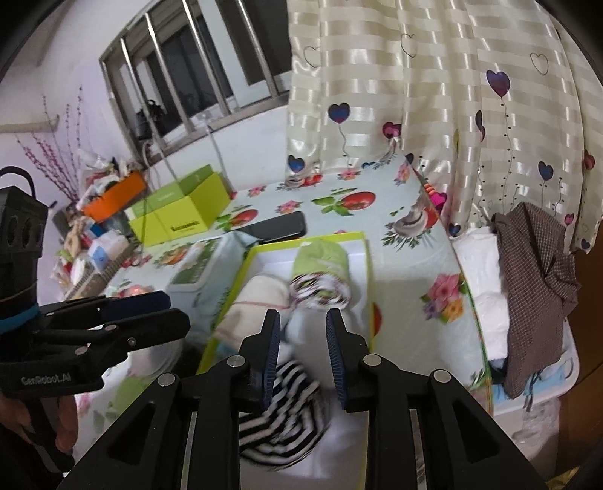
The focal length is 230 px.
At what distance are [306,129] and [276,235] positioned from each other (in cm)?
25.9

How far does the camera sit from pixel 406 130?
15.18 inches

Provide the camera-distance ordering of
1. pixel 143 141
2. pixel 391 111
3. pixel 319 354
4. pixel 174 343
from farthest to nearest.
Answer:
pixel 143 141 > pixel 391 111 > pixel 174 343 > pixel 319 354

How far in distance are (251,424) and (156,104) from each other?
975 mm

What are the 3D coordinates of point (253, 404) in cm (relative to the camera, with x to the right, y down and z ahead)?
(-1.6, 4.9, 6.4)

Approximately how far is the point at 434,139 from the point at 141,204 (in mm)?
706

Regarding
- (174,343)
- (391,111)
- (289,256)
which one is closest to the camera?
(174,343)

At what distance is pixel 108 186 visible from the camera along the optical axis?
538 millimetres

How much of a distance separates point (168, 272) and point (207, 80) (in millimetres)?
578

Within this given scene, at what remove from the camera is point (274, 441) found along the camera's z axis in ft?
0.413

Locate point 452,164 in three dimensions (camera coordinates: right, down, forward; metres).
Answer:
(0.339, -0.204, 0.408)

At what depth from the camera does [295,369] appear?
0.496 feet

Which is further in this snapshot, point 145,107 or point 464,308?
point 145,107

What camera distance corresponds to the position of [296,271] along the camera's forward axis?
0.688 ft

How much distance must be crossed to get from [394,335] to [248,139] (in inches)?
21.18

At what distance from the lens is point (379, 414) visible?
0.169 feet

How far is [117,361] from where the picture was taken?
3.20 inches

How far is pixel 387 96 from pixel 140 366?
555 millimetres

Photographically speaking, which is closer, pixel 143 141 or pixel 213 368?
pixel 213 368

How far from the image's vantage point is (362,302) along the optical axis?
234mm

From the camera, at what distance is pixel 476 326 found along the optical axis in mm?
147

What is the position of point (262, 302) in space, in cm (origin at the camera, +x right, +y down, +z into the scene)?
(-3.2, 3.8, 18.8)

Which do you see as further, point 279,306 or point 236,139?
point 236,139
